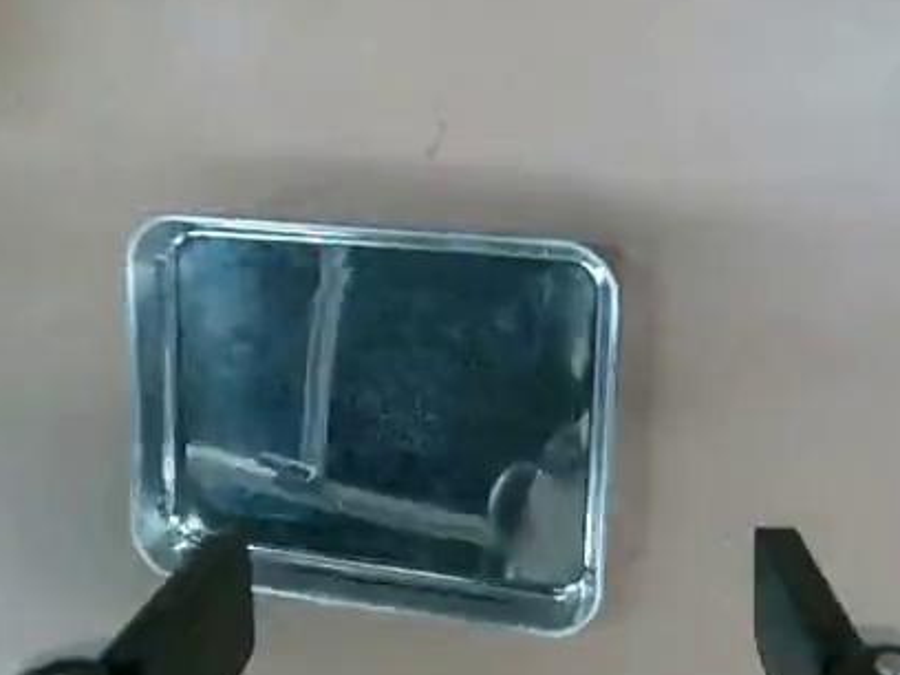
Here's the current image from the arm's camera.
- the metal tray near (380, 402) from gripper fingertips (inches): 13
